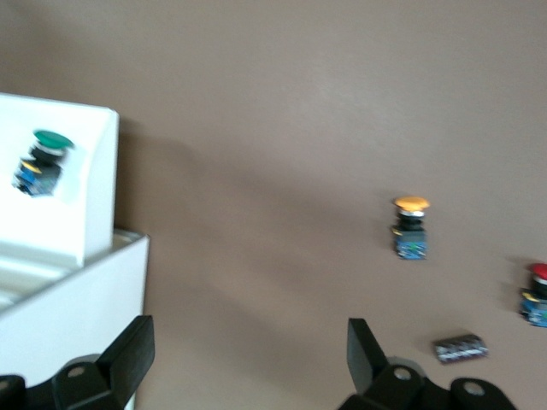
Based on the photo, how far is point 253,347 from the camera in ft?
1.723

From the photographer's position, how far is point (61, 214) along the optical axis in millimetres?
444

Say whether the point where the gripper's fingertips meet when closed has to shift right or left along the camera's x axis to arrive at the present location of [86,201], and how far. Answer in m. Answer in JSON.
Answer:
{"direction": "left", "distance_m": 0.202}

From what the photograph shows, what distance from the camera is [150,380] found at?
1.845 ft

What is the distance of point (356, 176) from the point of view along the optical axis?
1.488 ft

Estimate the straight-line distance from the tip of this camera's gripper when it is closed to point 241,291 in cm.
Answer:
35.5

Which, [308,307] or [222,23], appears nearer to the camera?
[222,23]

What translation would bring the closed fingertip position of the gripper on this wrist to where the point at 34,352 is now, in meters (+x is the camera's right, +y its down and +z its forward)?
(-0.217, 0.078, 0.146)

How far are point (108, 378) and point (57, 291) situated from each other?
0.874 ft

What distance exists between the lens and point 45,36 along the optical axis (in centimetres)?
47.2

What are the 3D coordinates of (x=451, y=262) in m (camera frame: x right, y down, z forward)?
(0.246, 0.079, 0.459)

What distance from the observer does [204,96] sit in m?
0.459

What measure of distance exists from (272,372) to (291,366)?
35 millimetres

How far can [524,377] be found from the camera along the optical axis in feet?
1.568

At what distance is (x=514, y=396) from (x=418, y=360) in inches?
5.79

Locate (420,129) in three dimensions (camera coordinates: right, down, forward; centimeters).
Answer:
(18.9, -10.1, 43.1)

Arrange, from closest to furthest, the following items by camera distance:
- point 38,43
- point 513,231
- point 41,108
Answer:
point 41,108 → point 513,231 → point 38,43

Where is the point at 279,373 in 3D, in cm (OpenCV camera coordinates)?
(0.6, 26.9, 52.8)

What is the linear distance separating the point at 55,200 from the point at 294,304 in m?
0.366

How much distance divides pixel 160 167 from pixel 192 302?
0.217 m

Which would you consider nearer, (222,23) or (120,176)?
(222,23)

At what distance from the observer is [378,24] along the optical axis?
1.356ft

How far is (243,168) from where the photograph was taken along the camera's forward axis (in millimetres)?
472

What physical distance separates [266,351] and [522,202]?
0.425m

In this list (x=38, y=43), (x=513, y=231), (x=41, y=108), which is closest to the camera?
(x=41, y=108)

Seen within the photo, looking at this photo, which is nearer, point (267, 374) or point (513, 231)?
point (513, 231)

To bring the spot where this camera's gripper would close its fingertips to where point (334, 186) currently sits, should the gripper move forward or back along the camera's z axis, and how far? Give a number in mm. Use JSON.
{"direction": "forward", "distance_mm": 296}
